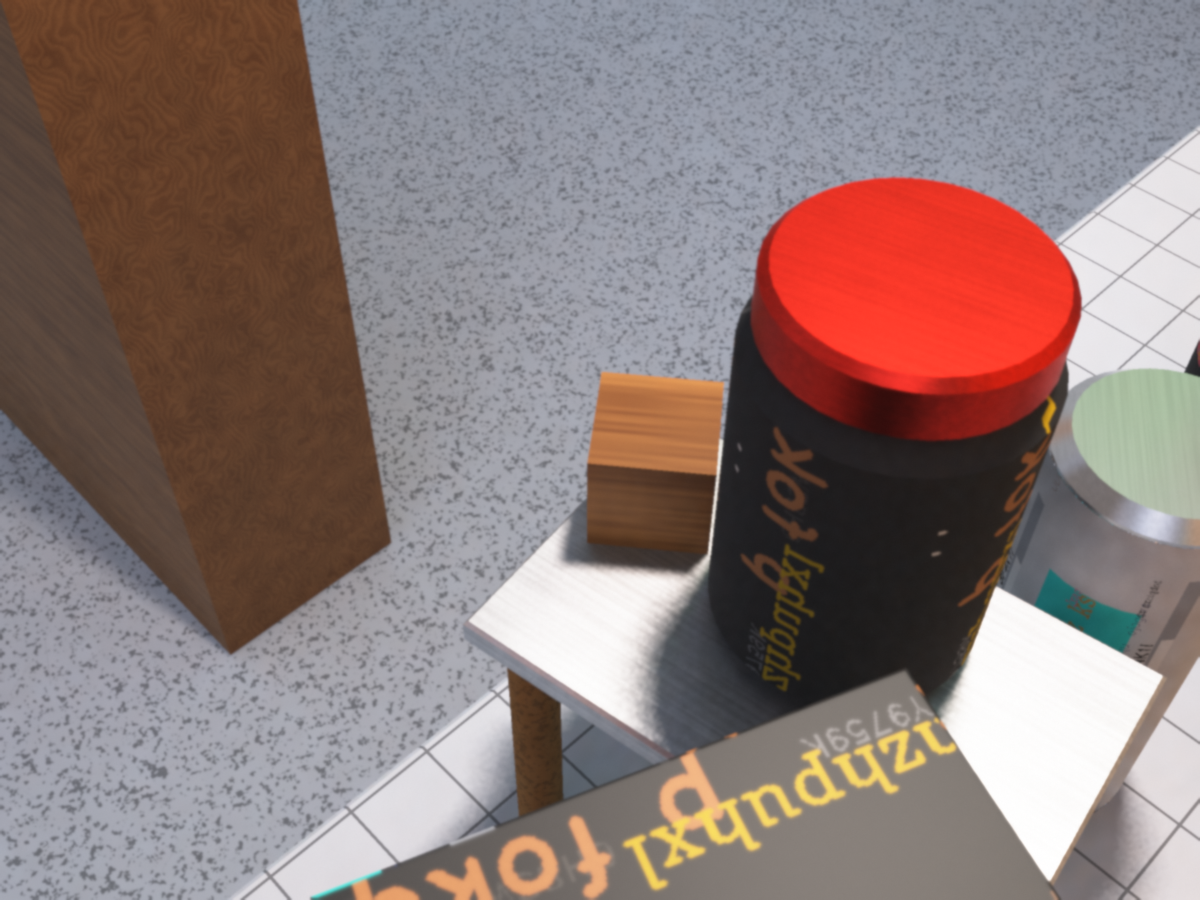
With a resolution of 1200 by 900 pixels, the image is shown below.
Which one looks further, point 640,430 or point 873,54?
point 873,54

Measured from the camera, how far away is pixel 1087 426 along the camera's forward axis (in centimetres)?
30.6

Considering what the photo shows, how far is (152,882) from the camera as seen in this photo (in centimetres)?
116.7

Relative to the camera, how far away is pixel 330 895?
17.7cm

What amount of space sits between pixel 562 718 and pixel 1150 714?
16.3cm

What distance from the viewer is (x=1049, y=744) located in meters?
0.290

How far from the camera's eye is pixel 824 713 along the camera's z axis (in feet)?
0.641

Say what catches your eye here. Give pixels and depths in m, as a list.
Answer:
- jar (884,430): 0.229 m

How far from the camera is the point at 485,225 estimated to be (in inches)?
68.84

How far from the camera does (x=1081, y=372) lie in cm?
50.7

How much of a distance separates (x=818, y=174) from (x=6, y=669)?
1153mm

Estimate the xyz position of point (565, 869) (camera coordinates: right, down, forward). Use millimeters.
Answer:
(-5, 55, 180)

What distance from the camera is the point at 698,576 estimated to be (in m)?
0.318

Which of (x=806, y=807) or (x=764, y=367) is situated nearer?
(x=806, y=807)

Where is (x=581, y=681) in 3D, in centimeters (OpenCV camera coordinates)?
(-0.4, 5.0, 29.9)

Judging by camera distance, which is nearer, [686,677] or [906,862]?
[906,862]

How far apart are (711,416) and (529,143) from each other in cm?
161.0

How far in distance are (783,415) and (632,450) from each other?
70 millimetres
